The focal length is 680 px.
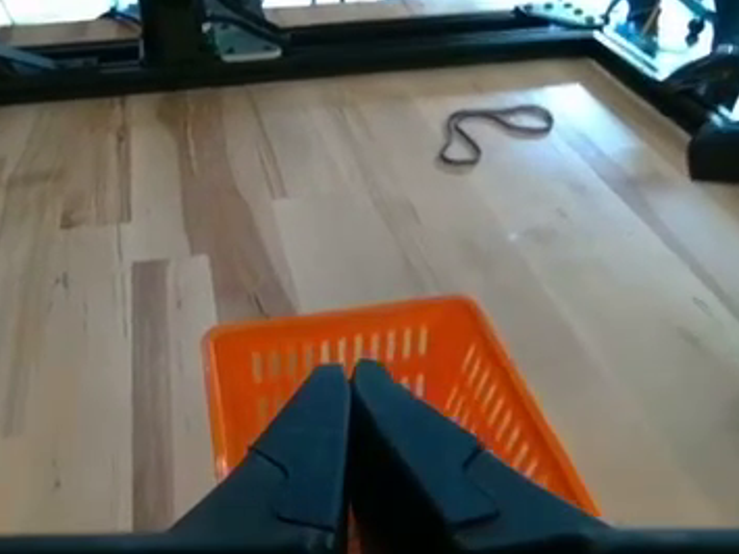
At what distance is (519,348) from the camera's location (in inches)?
13.66

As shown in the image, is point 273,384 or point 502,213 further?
point 502,213

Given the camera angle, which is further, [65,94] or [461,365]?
[65,94]

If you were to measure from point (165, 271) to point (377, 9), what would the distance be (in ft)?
1.38

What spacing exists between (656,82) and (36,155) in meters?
0.48

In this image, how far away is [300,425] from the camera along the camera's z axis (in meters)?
0.08

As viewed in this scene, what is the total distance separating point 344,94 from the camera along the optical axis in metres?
0.56

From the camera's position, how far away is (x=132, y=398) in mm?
302

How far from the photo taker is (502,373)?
25.9 centimetres

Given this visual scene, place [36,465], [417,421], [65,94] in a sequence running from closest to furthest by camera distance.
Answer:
[417,421]
[36,465]
[65,94]

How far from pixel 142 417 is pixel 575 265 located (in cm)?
25.2

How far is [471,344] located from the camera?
0.28 meters

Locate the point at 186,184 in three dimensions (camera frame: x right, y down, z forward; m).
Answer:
(-0.122, -0.062, 0.441)

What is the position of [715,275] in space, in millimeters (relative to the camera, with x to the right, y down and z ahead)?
(191, -1, 402)

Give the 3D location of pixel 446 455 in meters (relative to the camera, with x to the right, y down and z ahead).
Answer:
(0.008, 0.019, 0.073)

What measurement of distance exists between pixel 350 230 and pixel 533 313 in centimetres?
11.7

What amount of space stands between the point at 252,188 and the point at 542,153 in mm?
208

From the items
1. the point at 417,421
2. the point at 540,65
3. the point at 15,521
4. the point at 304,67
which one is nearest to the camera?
the point at 417,421

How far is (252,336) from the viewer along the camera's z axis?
0.26 m

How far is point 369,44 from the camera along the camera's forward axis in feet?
1.97

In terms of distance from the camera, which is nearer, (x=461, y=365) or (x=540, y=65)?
(x=461, y=365)

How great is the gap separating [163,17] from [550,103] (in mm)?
314

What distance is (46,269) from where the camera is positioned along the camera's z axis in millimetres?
364
